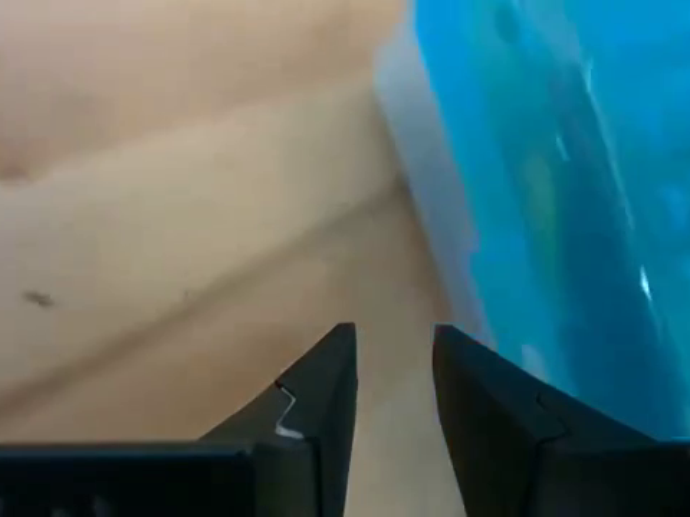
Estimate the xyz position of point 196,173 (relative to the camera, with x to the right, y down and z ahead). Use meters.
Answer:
(-0.042, -0.024, 0.133)

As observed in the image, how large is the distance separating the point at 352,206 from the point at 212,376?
0.071 m

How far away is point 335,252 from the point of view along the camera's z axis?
15.2 cm

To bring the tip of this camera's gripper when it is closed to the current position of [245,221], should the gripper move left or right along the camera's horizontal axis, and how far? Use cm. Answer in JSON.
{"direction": "left", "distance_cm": 4.1}

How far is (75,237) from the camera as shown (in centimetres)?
11.5

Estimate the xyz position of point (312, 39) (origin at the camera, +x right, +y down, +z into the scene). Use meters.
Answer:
(-0.011, -0.076, 0.162)

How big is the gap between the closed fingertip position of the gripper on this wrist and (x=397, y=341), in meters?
0.049

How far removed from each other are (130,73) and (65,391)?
0.085 meters

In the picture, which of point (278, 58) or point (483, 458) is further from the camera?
point (278, 58)

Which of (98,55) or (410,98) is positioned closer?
(98,55)

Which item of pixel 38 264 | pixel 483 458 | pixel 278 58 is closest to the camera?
pixel 483 458

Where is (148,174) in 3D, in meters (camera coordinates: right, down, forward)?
(-0.053, -0.023, 0.127)

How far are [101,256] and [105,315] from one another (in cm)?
1.5

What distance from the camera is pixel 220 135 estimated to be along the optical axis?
13.9 centimetres

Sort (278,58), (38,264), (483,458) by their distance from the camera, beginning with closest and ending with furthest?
1. (483,458)
2. (38,264)
3. (278,58)

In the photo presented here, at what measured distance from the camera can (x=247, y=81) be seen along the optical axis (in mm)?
147

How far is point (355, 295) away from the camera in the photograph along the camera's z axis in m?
0.153

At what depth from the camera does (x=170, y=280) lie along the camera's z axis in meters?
0.125

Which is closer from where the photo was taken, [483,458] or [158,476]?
[158,476]

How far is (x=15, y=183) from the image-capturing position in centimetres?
11.1

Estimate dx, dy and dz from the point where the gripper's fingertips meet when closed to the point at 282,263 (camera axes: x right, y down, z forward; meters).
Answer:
(-0.031, -0.019, 0.032)

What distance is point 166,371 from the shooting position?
12.0cm

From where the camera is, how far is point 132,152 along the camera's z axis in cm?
12.6

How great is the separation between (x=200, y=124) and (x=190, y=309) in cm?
5.4

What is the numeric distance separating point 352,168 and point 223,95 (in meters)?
0.048

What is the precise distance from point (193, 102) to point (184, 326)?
65 mm

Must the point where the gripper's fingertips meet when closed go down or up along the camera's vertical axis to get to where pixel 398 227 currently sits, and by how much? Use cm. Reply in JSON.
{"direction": "up", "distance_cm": 3.1}
